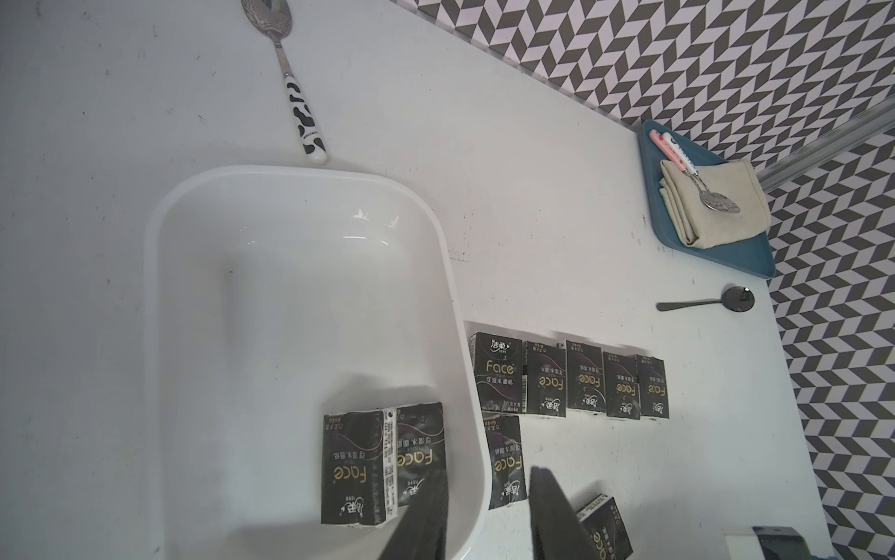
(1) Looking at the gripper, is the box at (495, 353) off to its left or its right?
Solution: Right.
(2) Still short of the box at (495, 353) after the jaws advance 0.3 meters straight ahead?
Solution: No
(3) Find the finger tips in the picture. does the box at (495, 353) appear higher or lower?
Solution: Higher.
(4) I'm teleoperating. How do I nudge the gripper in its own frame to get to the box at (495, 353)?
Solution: Right 0.030 meters / down 0.087 meters / forward 0.167 meters.
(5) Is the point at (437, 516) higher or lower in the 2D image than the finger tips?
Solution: Lower.
